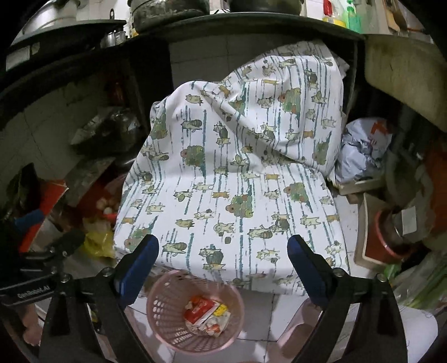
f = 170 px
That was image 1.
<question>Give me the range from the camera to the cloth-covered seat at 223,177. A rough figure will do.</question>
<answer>Estimated at 0.49m.</answer>
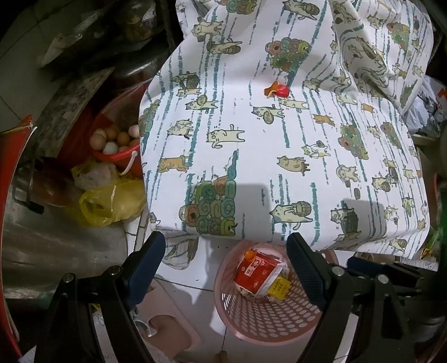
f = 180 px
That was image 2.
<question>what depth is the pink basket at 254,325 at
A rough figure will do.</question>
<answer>About 0.28m from the camera.</answer>
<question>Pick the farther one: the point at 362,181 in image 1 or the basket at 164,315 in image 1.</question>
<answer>That would be the point at 362,181 in image 1.</answer>
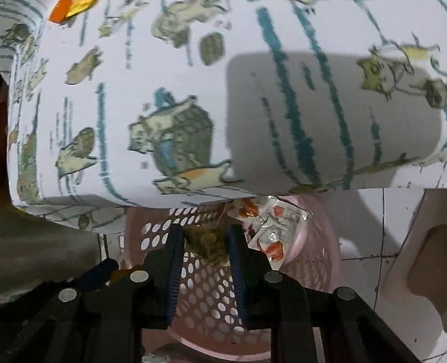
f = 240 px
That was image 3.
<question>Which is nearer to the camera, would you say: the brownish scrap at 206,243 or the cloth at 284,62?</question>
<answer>It's the cloth.</answer>
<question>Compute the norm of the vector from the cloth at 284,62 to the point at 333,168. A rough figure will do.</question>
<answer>Just about 0.05m.</answer>
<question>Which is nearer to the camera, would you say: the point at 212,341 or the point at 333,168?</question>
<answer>The point at 333,168 is closest.</answer>
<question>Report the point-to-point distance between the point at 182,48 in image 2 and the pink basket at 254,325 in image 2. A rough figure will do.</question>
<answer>I'd say 0.51m.</answer>
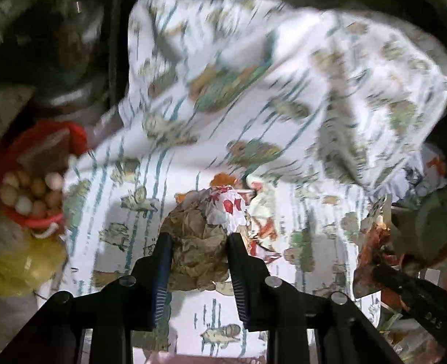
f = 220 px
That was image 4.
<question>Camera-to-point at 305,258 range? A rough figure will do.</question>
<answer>It's 0.34m away.</answer>
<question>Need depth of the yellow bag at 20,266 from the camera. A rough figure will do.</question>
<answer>0.25m from the camera.</answer>
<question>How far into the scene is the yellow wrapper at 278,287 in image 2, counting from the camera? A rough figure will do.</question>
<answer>Looks like 0.40m.</answer>
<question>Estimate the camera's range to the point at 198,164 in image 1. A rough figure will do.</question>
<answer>It's 0.47m away.</answer>
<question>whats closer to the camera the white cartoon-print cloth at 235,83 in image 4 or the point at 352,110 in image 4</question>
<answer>That's the white cartoon-print cloth at 235,83 in image 4.</answer>
